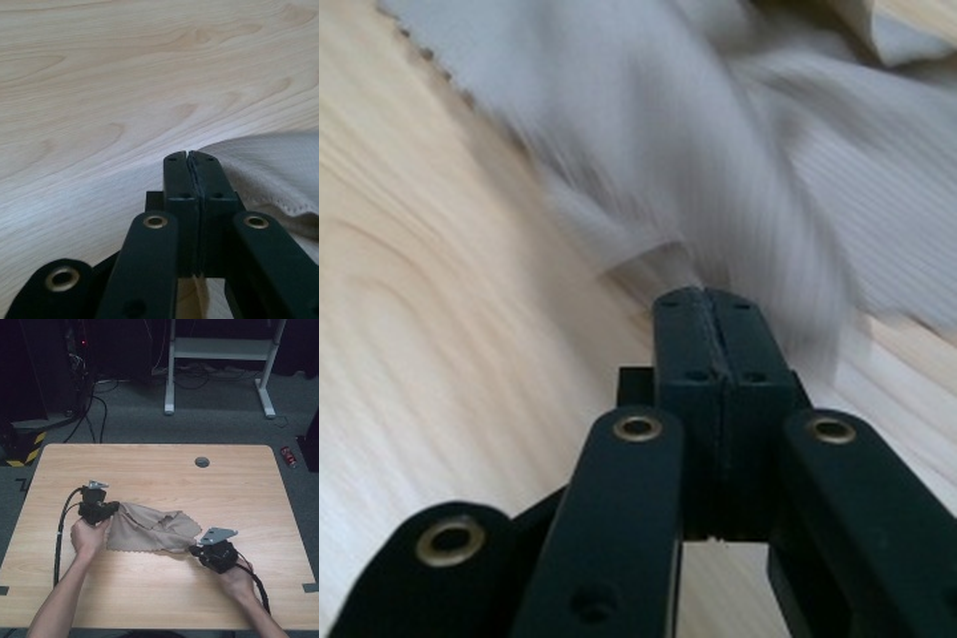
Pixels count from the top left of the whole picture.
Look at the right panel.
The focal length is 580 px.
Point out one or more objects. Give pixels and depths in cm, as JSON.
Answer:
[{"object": "cloth", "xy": [833, 145], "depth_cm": 16.1}]

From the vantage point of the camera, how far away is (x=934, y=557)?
0.051m

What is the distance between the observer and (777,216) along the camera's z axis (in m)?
0.111

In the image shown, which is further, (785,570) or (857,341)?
(857,341)

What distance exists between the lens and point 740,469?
3.00 inches

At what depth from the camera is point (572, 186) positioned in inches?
5.21

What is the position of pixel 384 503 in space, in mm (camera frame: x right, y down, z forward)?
(-50, 37, 115)

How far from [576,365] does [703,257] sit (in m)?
0.038

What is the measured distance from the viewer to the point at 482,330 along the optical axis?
133mm

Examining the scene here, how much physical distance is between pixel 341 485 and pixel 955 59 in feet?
0.680

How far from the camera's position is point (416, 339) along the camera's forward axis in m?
0.132

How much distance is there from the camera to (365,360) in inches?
5.12

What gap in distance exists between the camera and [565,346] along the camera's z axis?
13.1cm

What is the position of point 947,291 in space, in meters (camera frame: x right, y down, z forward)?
(0.076, -0.007, 0.139)

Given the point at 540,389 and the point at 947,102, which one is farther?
the point at 947,102

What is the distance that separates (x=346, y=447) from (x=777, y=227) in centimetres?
9.8

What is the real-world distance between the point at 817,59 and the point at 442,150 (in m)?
0.114

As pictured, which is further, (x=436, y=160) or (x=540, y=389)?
(x=436, y=160)
